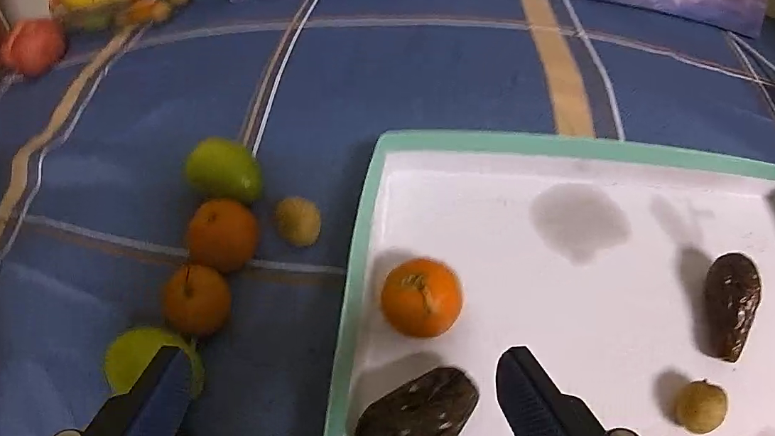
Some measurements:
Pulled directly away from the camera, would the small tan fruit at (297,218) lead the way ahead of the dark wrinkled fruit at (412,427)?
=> Yes
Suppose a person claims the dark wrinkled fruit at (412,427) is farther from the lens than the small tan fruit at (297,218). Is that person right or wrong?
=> Wrong
